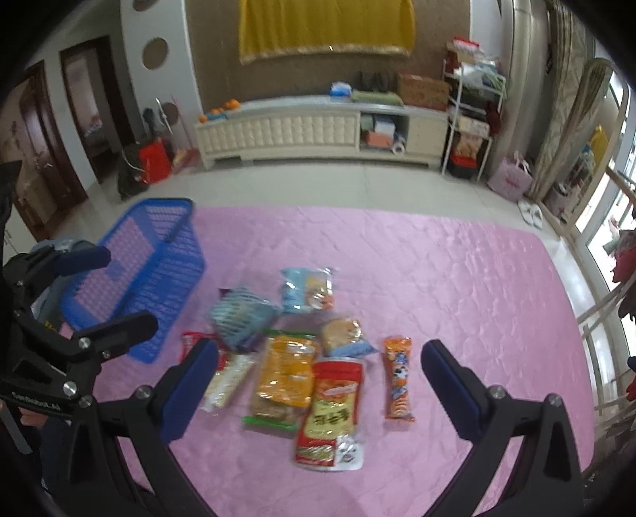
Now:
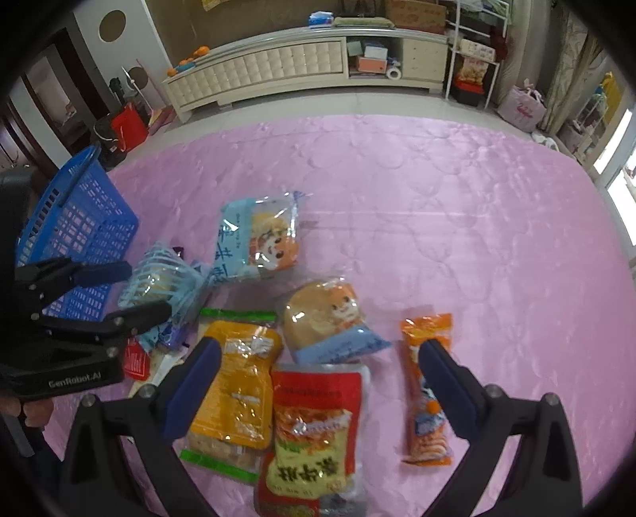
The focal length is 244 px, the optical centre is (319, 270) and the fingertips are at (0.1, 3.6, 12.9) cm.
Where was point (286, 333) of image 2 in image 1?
[322, 343]
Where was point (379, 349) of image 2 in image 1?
[372, 353]
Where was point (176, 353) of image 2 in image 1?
[246, 354]
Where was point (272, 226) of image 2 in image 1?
[319, 286]
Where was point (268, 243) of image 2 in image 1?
[316, 295]
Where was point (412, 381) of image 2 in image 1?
[389, 372]
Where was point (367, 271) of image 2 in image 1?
[366, 315]
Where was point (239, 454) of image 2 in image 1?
[288, 413]
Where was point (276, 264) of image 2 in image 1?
[320, 307]
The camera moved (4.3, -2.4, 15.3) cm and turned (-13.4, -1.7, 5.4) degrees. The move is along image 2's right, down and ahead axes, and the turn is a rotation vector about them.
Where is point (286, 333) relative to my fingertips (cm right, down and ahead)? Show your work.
Match in image 1: (322, 343)
Lens distortion: small
With the camera's turn undone = (322, 343) rotated by (13.4, 1.7, -5.4) degrees = (333, 283)
Parallax in y = 283 - 333 = -50 px
Pixels from centre = 283 - 270 = 13 px
Depth = (focal length × move down - pixels from centre × move ahead) / parallax = (244 × (-2.4) - 13 × 15.3) / (-50) = (-585.6 - 198.9) / (-50) = -784.5 / (-50) = 15.7 cm
Right of the camera ≈ -2.2 cm
Down from the camera ≈ 4.2 cm
From the fingertips = (right, down, depth) - fingertips = (-2.2, 4.2, 15.7) - (0.1, 3.6, 12.9) = (-2.3, 0.6, 2.8) cm
Between the fingers? no
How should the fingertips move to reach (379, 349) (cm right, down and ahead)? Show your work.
Match in image 1: (372, 353)
Lens distortion: small
With the camera's turn undone = (372, 353) rotated by (13.4, 1.7, -5.4) degrees = (382, 288)
Parallax in y = 288 - 349 = -61 px
Pixels from centre = 288 - 270 = 18 px
Depth = (focal length × move down - pixels from centre × move ahead) / parallax = (244 × (-2.4) - 18 × 15.3) / (-61) = (-585.6 - 275.4) / (-61) = -861 / (-61) = 14.1 cm
Right of the camera ≈ 3.7 cm
Down from the camera ≈ 4.8 cm
From the fingertips = (right, down, depth) - fingertips = (3.7, 4.8, 14.1) - (0.1, 3.6, 12.9) = (3.6, 1.2, 1.2) cm
Between the fingers? maybe
